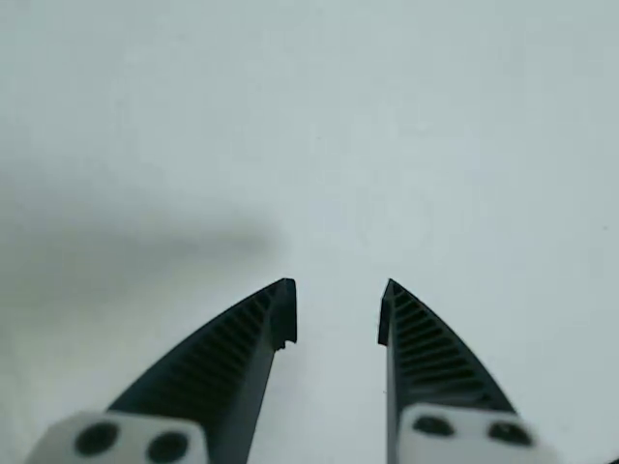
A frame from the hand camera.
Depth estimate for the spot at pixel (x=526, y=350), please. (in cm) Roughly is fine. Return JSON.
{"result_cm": 20}
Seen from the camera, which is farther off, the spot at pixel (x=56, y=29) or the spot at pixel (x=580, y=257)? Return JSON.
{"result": "spot at pixel (x=580, y=257)"}
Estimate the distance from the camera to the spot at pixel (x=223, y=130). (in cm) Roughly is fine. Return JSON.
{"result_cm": 14}
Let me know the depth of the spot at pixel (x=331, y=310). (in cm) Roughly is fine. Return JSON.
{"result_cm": 17}
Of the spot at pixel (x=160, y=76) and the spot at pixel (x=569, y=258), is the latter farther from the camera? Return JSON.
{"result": true}
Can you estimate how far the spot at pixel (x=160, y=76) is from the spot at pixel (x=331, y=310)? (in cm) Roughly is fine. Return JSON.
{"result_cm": 10}
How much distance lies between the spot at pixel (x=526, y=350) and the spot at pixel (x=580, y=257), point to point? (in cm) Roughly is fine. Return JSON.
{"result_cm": 5}
